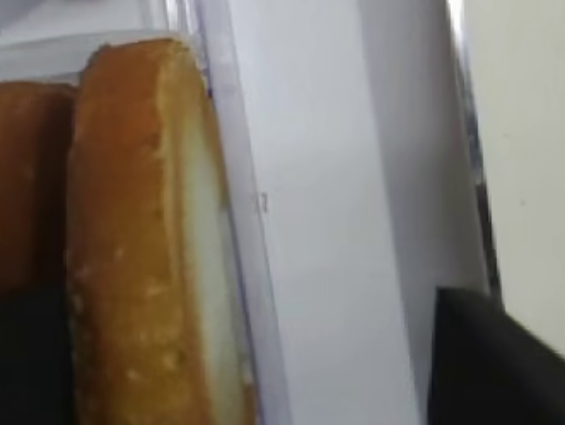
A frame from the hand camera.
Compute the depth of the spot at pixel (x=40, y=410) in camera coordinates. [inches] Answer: 4.2 in
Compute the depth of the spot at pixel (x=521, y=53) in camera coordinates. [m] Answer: 0.200 m
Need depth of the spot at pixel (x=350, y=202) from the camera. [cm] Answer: 21.4 cm
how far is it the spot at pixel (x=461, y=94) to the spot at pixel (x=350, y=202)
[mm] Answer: 38 mm
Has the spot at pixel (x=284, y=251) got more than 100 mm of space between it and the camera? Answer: yes
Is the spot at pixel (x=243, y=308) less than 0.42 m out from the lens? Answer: yes
